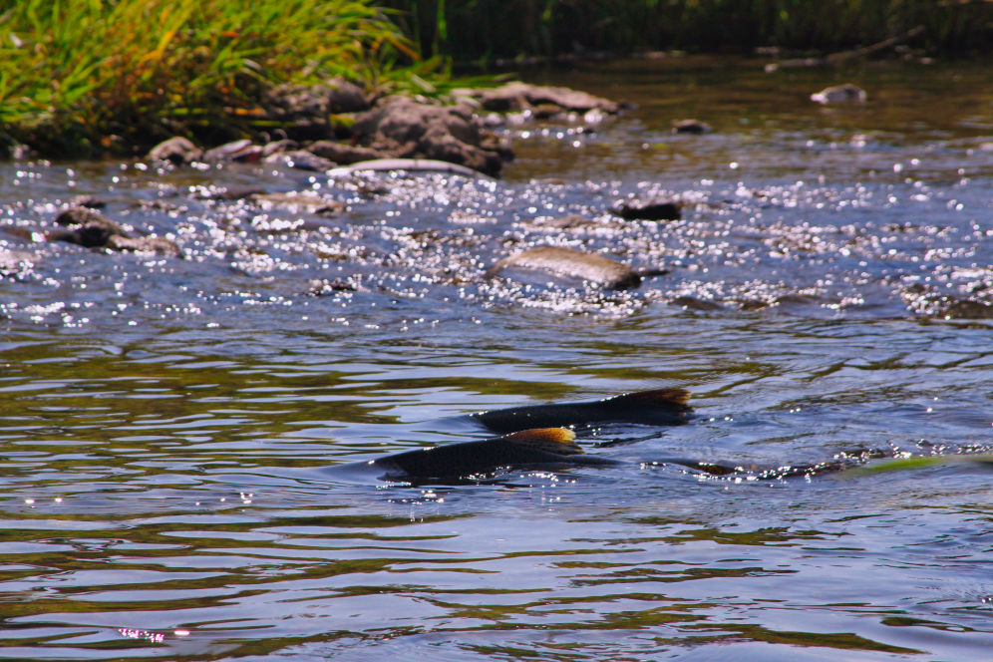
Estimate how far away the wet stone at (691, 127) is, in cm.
2173.4
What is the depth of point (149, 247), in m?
12.20
